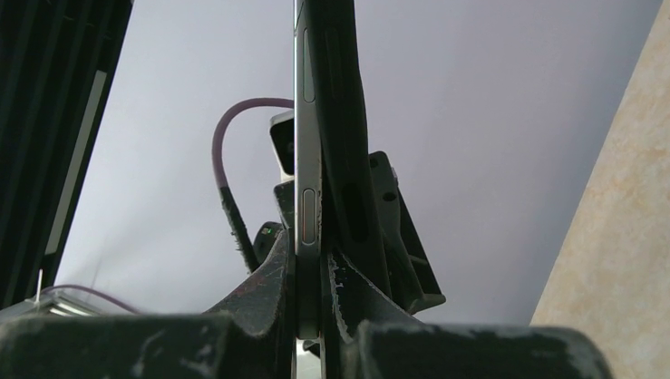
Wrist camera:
Of point [366, 250] and point [125, 125], the camera is farther from point [125, 125].
Depth-wise, point [425, 124] exceeds point [664, 218] by 10.5 inches.
The nearer to the camera, of point [88, 43] and point [572, 219], is point [572, 219].
In this image, the depth of point [538, 108] is roughly 28.3 inches.
The straight-line distance between point [572, 219] and point [538, 108] is 8.2 inches.
